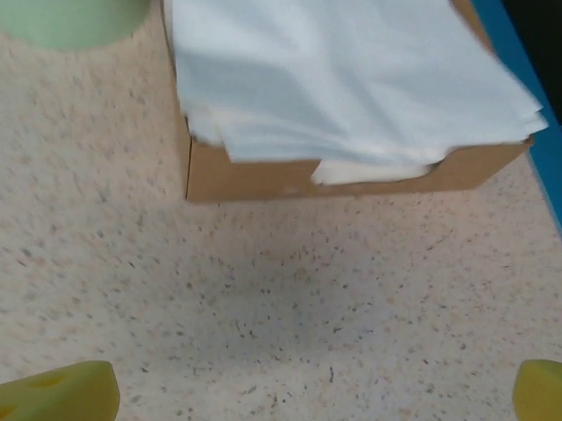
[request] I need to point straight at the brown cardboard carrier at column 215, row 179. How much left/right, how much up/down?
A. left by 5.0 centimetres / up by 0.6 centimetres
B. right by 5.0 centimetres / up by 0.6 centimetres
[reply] A
